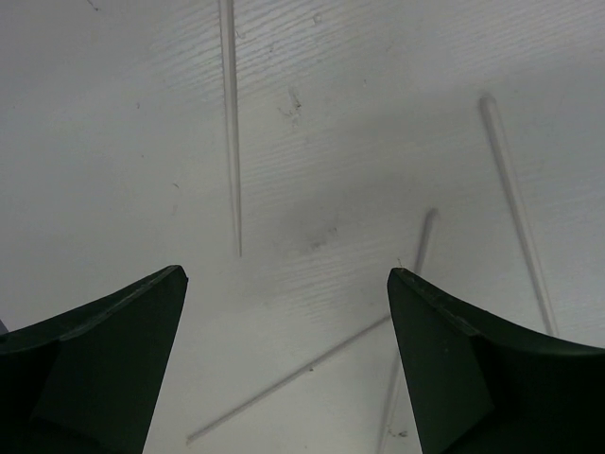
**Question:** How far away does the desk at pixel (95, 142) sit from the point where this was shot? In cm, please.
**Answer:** Roughly 24.0 centimetres.

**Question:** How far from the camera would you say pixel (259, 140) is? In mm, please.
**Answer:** Roughly 230 millimetres.

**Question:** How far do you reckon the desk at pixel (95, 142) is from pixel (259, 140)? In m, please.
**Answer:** Roughly 0.109 metres.

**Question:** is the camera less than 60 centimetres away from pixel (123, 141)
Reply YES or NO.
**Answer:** YES.

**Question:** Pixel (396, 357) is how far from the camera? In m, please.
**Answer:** Roughly 0.281 metres.

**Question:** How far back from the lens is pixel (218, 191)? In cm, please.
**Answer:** Roughly 24.5 centimetres.

